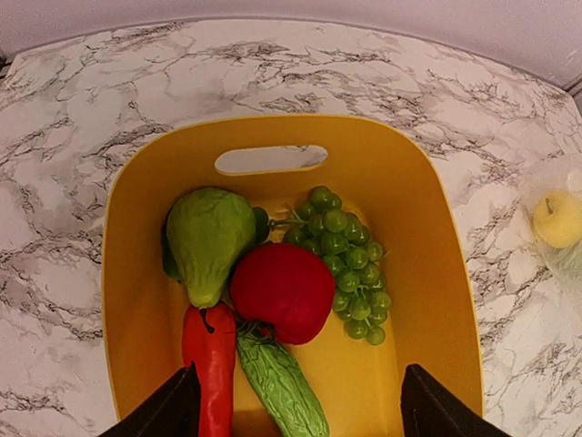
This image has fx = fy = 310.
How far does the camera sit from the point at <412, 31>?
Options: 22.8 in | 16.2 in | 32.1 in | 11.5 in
16.2 in
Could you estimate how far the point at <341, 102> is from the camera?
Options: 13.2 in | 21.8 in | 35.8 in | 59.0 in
13.2 in
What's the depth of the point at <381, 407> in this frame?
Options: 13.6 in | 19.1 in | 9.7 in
9.7 in
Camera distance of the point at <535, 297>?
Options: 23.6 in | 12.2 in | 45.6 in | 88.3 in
12.2 in
